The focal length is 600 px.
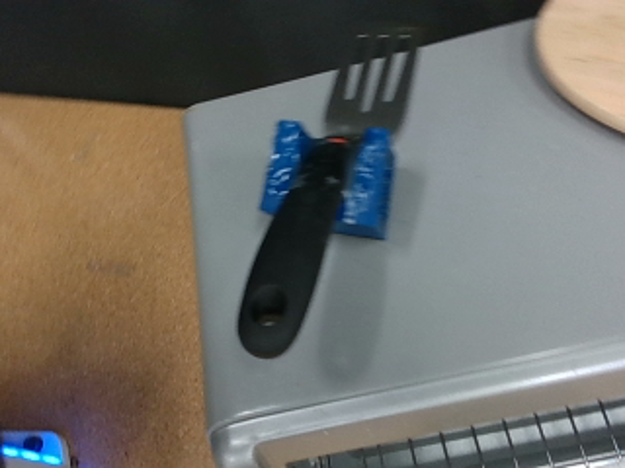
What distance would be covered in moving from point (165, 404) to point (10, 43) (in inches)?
16.13

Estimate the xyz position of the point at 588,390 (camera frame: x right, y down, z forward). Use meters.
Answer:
(0.107, 0.064, 0.242)

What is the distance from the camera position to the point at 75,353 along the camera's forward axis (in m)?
0.55

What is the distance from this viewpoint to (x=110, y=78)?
0.64 meters

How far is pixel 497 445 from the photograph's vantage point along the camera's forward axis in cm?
38.5

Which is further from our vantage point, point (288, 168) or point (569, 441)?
point (569, 441)

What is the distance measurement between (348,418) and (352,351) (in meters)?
0.03

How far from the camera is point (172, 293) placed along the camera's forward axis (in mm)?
558

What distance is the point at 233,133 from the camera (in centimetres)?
31.8

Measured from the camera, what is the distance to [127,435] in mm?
503

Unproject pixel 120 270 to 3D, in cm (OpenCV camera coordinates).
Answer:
(-19.6, 3.6, 58.0)

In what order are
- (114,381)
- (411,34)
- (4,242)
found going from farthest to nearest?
(4,242)
(114,381)
(411,34)

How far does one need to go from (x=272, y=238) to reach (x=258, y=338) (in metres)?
0.04

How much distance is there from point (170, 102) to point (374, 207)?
0.48m

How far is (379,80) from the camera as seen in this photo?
316mm

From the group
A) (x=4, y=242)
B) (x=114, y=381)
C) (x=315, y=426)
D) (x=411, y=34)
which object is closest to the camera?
(x=315, y=426)

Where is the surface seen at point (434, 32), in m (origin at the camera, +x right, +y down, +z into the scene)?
(0.094, -0.168, 0.502)

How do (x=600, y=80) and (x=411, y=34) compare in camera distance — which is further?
(x=411, y=34)

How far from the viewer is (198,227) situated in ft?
0.98

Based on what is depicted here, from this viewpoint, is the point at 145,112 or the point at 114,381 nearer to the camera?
the point at 114,381

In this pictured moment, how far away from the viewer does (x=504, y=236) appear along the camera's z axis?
26.6 cm

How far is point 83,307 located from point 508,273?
439 mm

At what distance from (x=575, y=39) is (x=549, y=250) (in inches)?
4.32
